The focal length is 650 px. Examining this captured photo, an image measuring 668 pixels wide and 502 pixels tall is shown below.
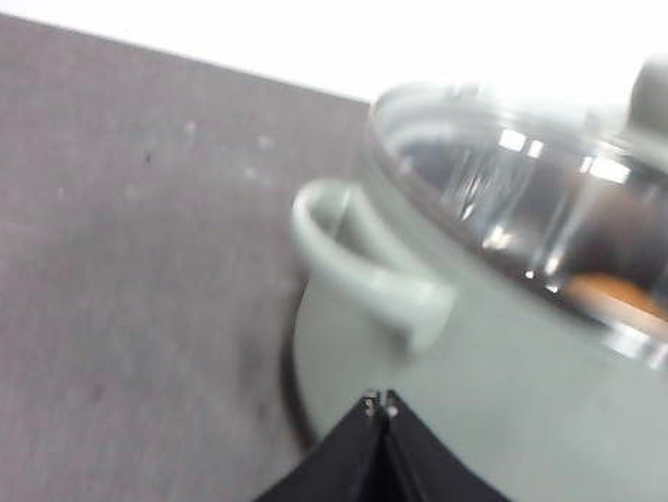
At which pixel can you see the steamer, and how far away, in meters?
(485, 367), 0.205 meters

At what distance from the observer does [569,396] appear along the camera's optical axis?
194mm

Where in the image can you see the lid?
[599,180]

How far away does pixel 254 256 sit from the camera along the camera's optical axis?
425mm

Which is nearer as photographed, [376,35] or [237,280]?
[237,280]

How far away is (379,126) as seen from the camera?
11.25 inches

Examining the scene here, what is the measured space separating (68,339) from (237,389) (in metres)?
0.083

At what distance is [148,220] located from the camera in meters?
0.431

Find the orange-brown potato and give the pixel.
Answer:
(615, 294)

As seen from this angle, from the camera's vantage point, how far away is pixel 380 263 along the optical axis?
0.744 ft

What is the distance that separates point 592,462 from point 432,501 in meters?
0.136

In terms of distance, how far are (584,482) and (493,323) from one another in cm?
6.0

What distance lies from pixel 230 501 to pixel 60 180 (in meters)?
0.272

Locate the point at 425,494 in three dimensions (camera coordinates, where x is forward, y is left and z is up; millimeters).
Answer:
(86, -12, -33)

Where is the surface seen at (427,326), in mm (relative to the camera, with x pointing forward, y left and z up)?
(211, -31, -25)

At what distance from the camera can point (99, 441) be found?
27.3 cm

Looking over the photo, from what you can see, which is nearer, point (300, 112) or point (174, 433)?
point (174, 433)

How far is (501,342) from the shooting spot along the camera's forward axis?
0.200 m

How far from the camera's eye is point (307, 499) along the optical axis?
8.6 cm

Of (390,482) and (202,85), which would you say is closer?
(390,482)
